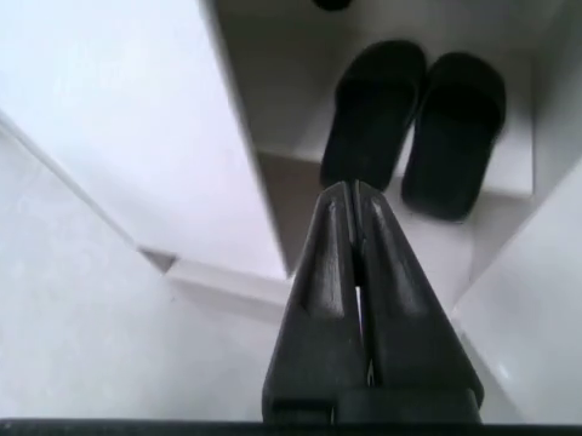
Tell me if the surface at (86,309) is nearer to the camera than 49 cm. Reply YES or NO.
NO
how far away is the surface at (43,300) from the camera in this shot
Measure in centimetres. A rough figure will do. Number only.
83
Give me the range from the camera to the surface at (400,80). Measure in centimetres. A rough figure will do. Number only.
45
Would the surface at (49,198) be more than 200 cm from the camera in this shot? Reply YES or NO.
NO
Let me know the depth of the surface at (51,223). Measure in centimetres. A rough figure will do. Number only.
93
